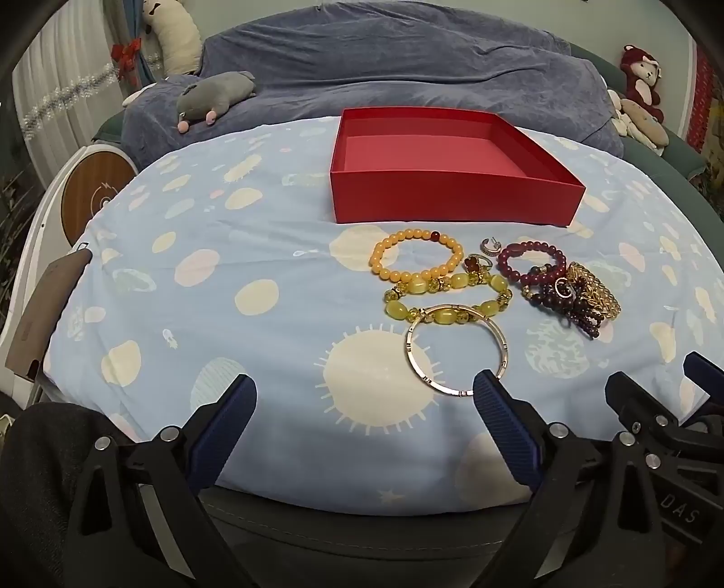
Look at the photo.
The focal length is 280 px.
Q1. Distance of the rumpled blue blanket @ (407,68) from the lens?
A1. 944 millimeters.

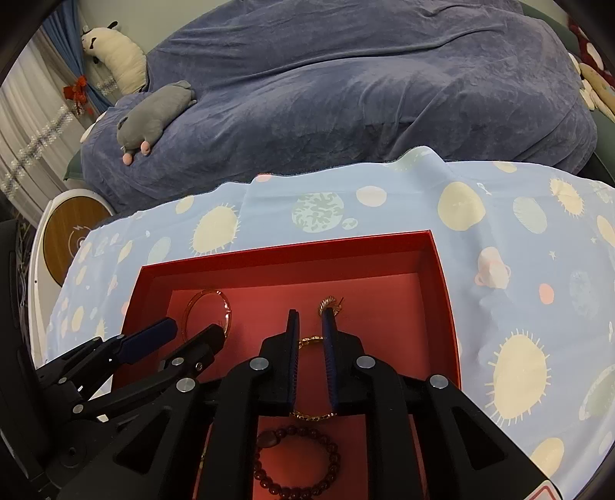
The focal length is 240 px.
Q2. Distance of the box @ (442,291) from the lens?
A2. 109 millimeters.

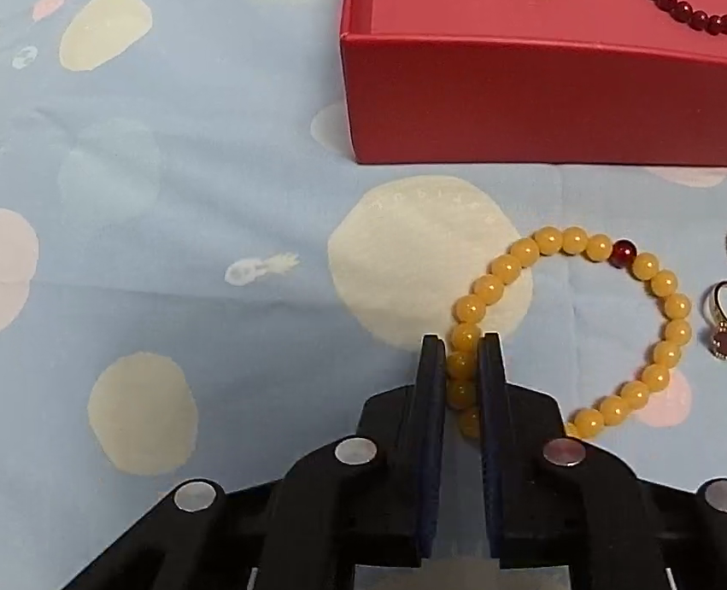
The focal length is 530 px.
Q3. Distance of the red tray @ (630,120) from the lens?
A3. 119 millimeters.

